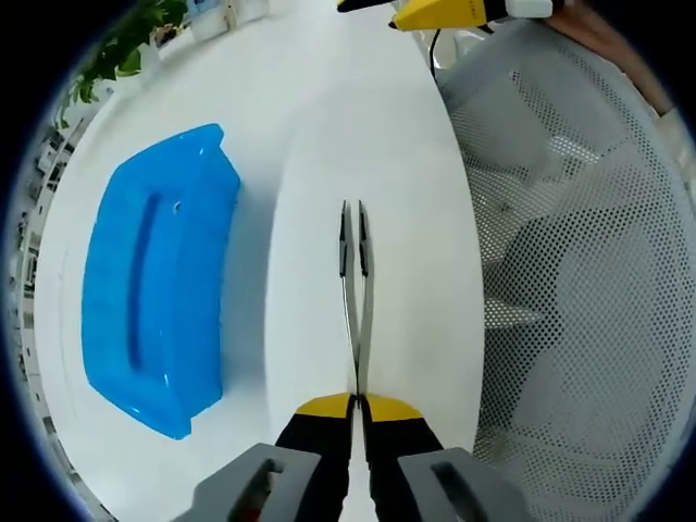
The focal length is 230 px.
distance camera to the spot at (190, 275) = 90mm
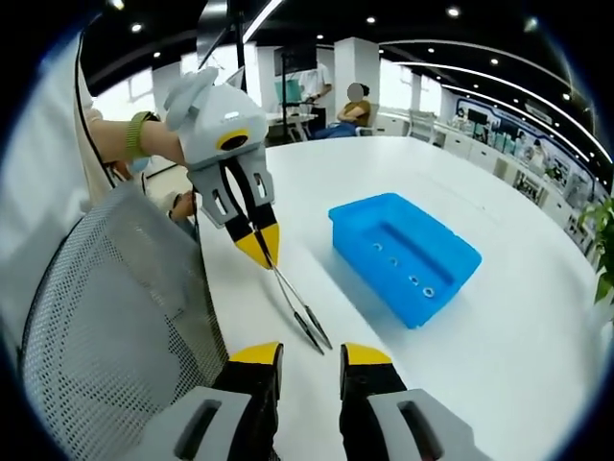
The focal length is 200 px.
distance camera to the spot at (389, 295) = 189mm
